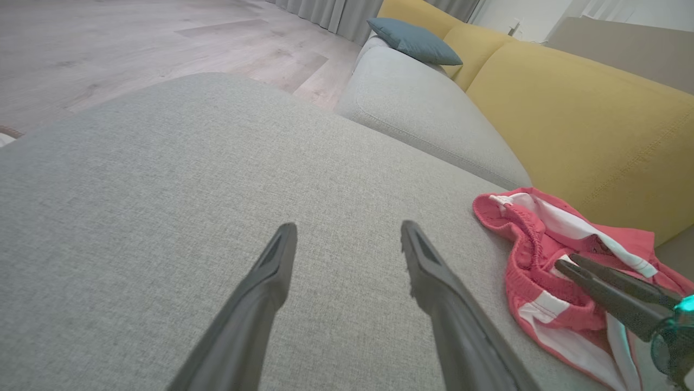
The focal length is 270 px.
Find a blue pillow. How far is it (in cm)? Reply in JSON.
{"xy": [415, 41], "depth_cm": 147.3}
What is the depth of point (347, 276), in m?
0.197
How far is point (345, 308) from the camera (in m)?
0.181
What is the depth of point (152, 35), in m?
1.238
